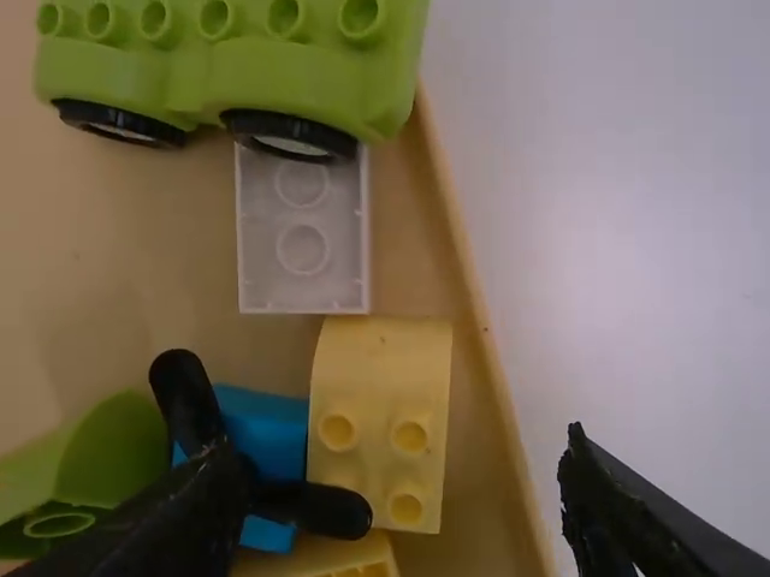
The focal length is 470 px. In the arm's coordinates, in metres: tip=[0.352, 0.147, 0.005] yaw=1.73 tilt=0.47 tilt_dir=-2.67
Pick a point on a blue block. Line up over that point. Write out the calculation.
Blue block: pixel (274, 434)
Spot straight below the gripper: (403, 448)
Error right in the image ≈ -0.027 m
Error up in the image ≈ 0.004 m
Image right, in the arm's axes = (cos(yaw), sin(yaw)) = (cos(1.73), sin(1.73)) = (-0.159, 0.987)
Image up, in the arm's axes = (-sin(yaw), cos(yaw)) = (-0.987, -0.159)
Move = error right × image right + error up × image up = -0.027 × (-0.159, 0.987) + 0.004 × (-0.987, -0.159) = (0.000, -0.027) m
Target = tip + move = (0.352, 0.147) + (0.000, -0.027) = (0.352, 0.120) m
Distance to move = √(0.000² + (-0.027)²) = 0.027 m
Lined up before moving (within 0.02 m)? 0.027 ≥ 0.02, so no
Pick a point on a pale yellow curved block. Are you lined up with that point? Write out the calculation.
Pale yellow curved block: pixel (385, 390)
Spot straight below the gripper: (403, 448)
Error right in the image ≈ -0.004 m
Error up in the image ≈ 0.013 m
Image right, in the arm's axes = (cos(yaw), sin(yaw)) = (cos(1.73), sin(1.73)) = (-0.159, 0.987)
Image up, in the arm's axes = (-sin(yaw), cos(yaw)) = (-0.987, -0.159)
Move = error right × image right + error up × image up = -0.004 × (-0.159, 0.987) + 0.013 × (-0.987, -0.159) = (-0.012, -0.006) m
Target = tip + move = (0.352, 0.147) + (-0.012, -0.006) = (0.340, 0.141) m
Distance to move = √((-0.012)² + (-0.006)²) = 0.013 m
Lined up (within 0.02 m)? 0.013 < 0.02, so yes
